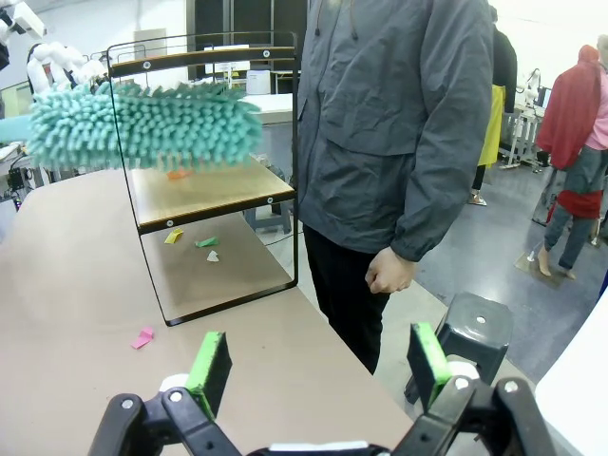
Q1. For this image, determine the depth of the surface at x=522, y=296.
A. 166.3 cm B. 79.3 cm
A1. A

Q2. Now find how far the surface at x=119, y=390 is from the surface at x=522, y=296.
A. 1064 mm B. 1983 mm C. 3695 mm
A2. B

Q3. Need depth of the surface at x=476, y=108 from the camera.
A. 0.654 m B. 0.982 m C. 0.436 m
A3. C

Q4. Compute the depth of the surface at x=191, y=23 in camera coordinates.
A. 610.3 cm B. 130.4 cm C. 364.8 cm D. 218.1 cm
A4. A

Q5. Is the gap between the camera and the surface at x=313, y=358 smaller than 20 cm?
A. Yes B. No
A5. B

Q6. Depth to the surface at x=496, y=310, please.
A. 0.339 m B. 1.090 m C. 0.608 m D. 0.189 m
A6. B

